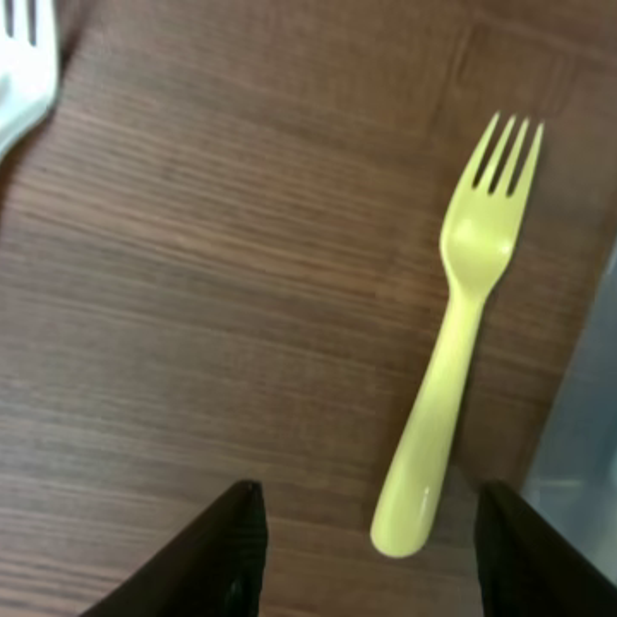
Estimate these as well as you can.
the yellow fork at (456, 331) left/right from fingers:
Right: 1.1 in.
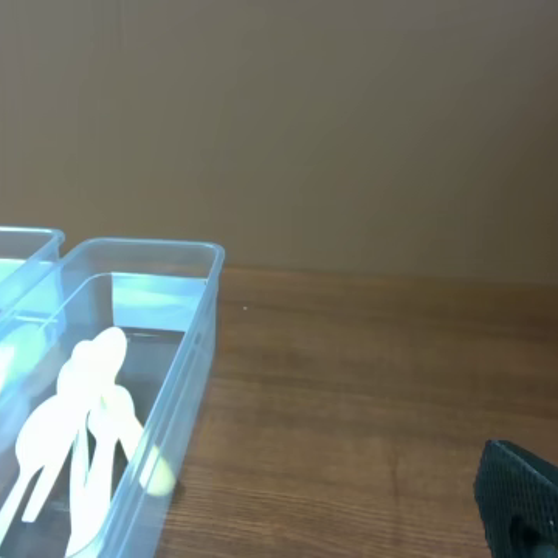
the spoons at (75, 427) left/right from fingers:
Left: 4.5 in.
